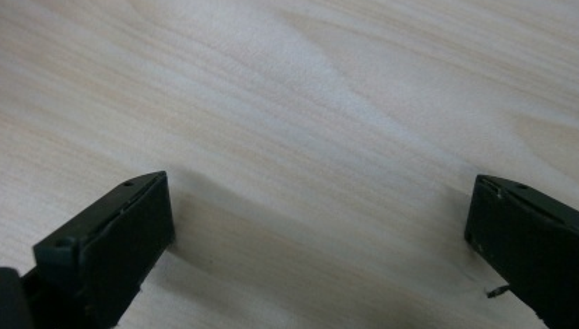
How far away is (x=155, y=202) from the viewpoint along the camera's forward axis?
0.259 ft

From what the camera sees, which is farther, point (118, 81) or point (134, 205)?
point (118, 81)

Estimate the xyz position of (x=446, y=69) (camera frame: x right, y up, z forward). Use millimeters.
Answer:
(54, 33, 104)

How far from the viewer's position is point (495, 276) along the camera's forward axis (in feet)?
0.325

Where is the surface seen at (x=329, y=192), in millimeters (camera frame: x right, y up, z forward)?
(13, -9, 100)

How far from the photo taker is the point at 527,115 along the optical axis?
102mm

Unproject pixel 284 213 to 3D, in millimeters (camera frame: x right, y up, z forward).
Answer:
(-2, -16, 99)

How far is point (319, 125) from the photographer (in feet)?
0.334

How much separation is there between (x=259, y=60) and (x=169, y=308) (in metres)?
0.088

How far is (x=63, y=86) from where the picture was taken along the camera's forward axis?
0.103 meters

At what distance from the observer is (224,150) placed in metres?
0.101

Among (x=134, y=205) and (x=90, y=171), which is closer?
(x=134, y=205)

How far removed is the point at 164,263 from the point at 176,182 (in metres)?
0.027

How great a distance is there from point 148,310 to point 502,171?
0.127 m

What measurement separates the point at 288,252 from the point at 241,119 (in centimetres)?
4.6

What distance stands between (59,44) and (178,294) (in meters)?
0.094

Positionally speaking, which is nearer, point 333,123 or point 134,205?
point 134,205

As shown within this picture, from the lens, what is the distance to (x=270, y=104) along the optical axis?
0.102 metres

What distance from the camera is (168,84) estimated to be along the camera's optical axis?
10.3 centimetres

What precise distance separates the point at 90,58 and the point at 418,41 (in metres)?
0.113

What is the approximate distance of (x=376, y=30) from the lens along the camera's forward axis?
4.14 inches
